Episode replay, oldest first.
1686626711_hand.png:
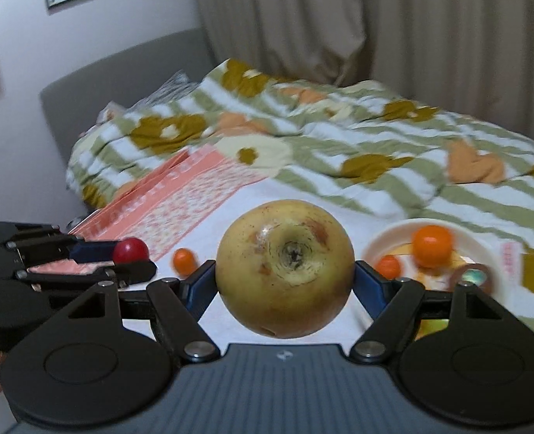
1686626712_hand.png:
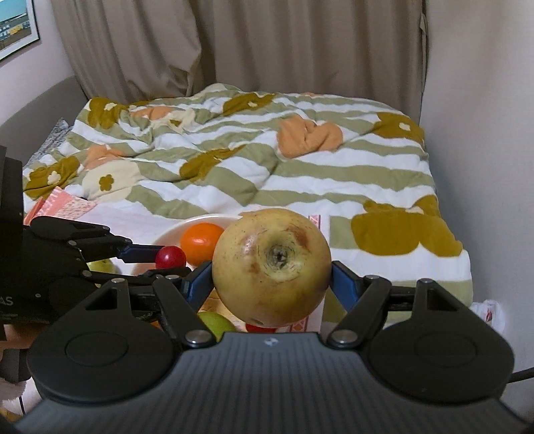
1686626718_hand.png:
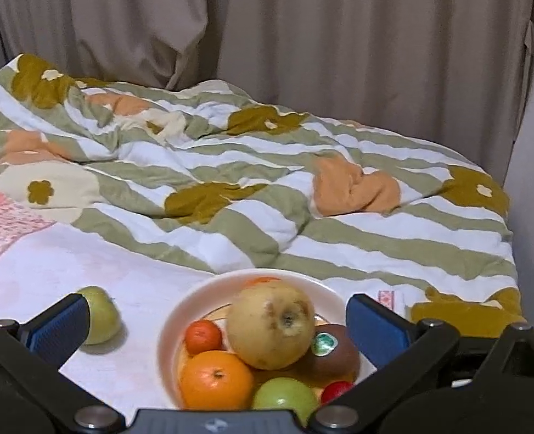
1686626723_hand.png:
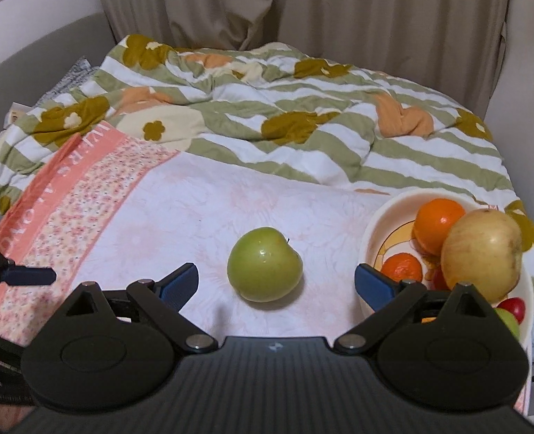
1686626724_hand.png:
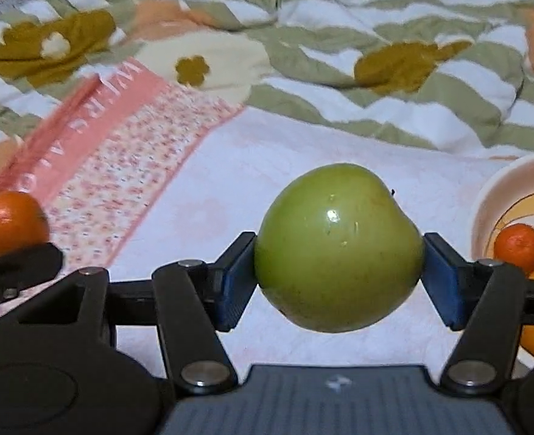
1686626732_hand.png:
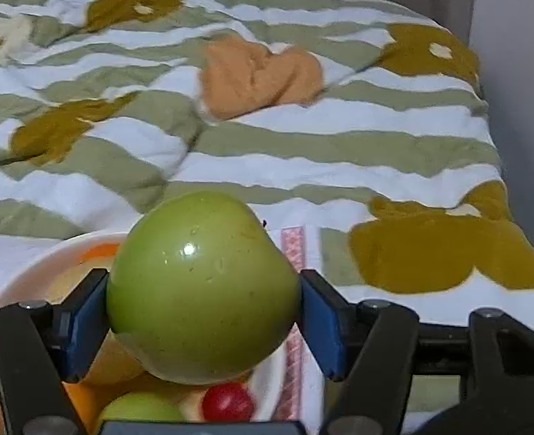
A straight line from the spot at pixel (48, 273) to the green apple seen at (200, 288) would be 10.8 in long.
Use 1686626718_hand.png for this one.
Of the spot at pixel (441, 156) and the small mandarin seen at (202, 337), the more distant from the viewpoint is the spot at pixel (441, 156).
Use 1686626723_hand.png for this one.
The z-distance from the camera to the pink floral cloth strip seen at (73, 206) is 10.5 in.
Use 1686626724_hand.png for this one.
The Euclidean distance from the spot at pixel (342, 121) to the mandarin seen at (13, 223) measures 22.9 in.
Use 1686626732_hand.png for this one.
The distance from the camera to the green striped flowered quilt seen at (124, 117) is 29.4 in.
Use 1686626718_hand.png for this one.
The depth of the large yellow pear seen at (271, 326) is 11.5 in.
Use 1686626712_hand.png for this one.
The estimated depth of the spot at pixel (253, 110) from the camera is 40.3 in.
